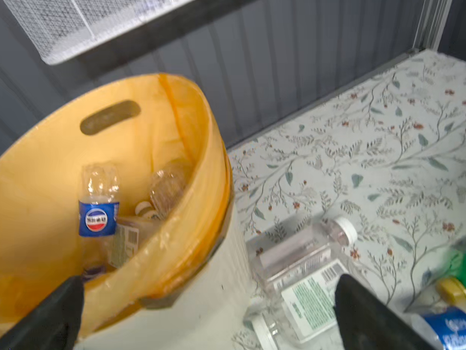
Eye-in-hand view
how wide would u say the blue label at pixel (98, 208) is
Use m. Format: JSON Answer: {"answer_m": 0.045}
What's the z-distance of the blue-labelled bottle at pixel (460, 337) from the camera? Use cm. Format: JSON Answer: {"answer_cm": 25.5}
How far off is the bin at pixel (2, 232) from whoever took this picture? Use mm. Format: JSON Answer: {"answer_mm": 273}
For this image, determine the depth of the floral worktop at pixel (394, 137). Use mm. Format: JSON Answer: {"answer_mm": 498}
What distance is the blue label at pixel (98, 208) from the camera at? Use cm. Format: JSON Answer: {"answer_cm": 33.4}
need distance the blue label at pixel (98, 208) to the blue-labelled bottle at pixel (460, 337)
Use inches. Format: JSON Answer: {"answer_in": 16.5}
